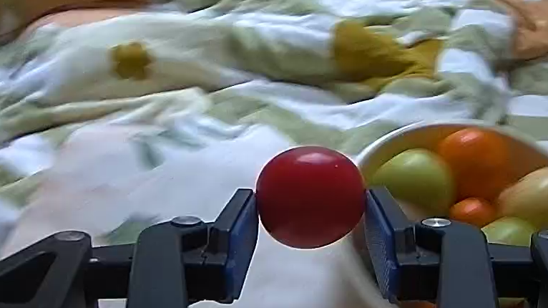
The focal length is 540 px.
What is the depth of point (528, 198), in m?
0.32
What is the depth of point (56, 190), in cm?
36.9
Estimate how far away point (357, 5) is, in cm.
95.9
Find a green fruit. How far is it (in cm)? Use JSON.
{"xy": [417, 176], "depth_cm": 34.1}
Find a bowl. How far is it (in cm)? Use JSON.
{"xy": [421, 135], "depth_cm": 40.2}
